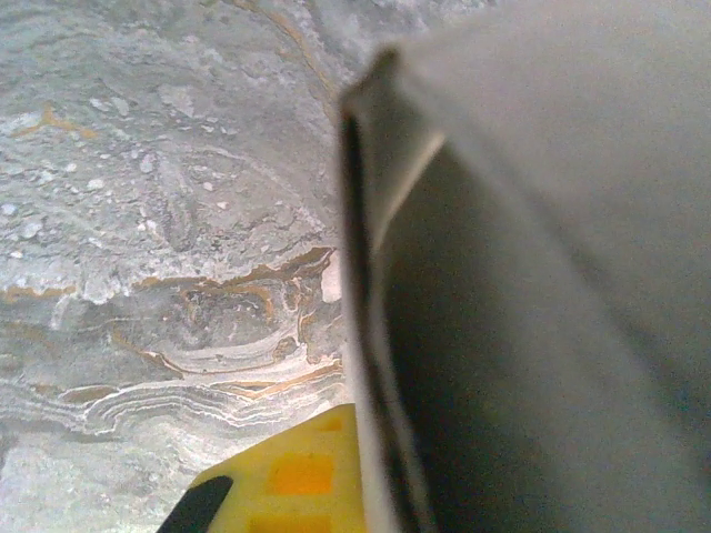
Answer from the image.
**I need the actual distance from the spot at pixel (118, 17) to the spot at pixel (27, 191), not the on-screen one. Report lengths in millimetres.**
56mm

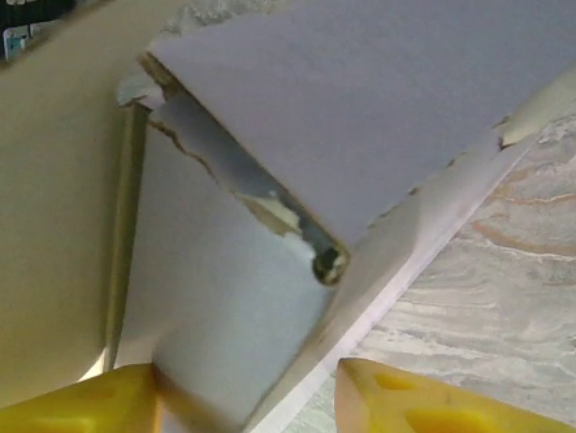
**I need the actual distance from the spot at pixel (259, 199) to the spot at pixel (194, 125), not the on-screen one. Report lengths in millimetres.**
14mm

